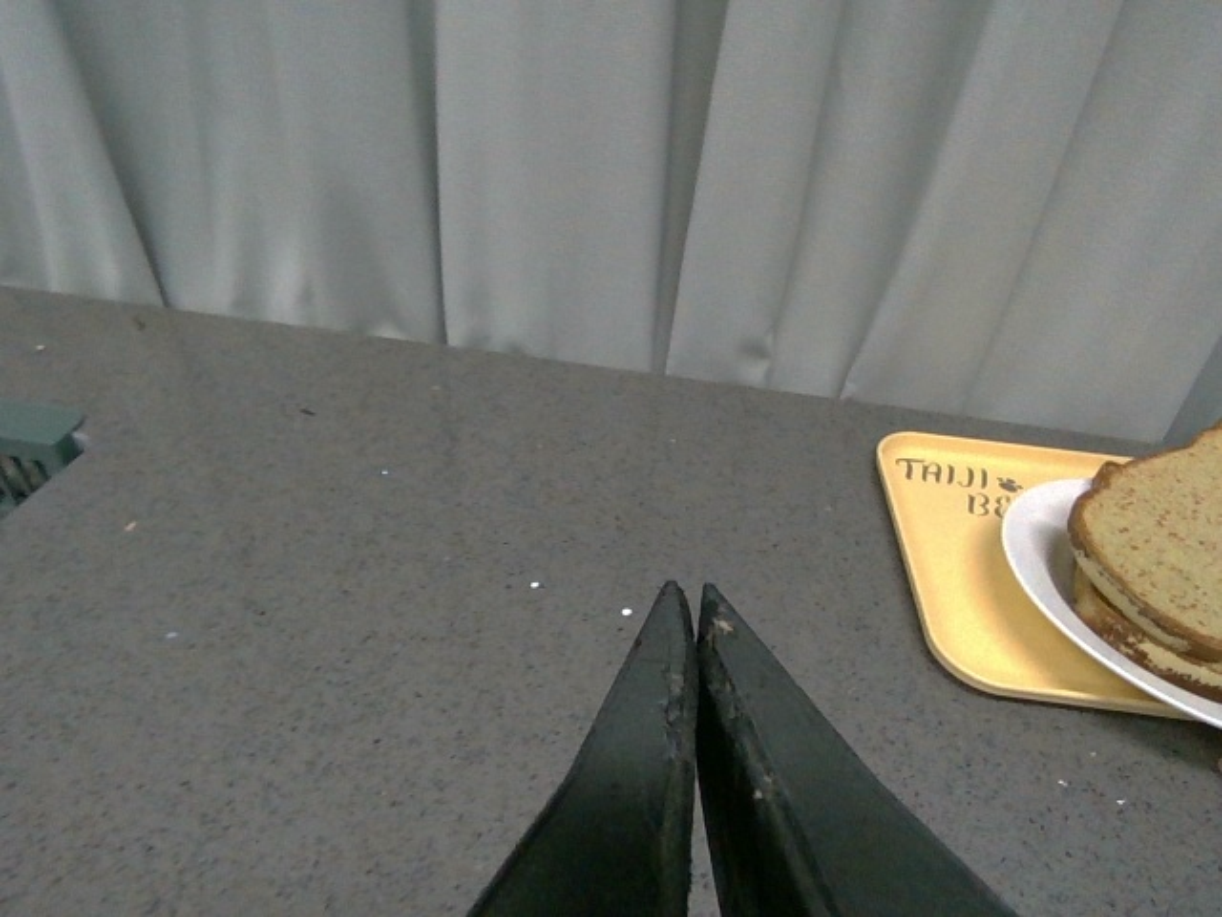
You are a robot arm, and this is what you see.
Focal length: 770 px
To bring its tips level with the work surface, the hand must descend 23.3 centimeters.
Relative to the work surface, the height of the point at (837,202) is 15.5 centimeters.
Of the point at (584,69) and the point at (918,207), the point at (918,207) is lower.
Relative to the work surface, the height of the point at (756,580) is 0.0 centimeters.
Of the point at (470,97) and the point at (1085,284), the point at (1085,284) is lower.
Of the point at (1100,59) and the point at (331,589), the point at (1100,59) is higher.
